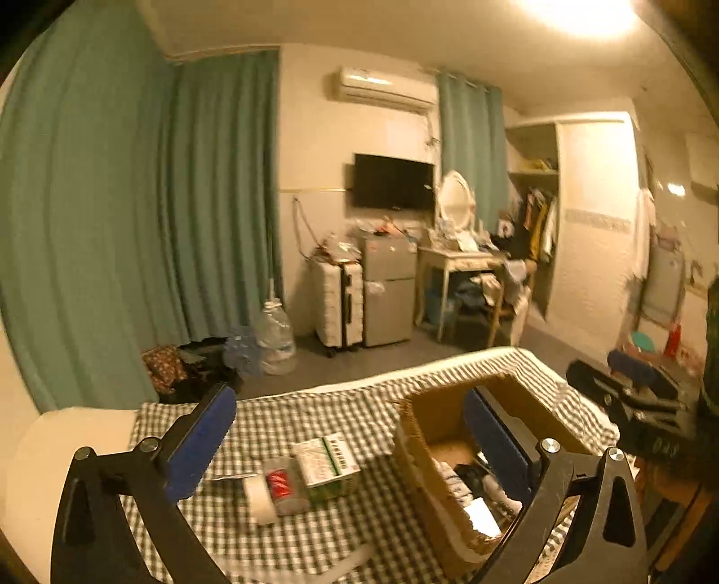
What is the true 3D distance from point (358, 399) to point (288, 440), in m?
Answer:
0.18 m
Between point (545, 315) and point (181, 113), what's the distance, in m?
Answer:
3.58 m
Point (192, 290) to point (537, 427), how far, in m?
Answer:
2.19 m
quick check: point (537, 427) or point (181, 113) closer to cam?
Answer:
point (537, 427)
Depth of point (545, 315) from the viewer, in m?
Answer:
2.17 m
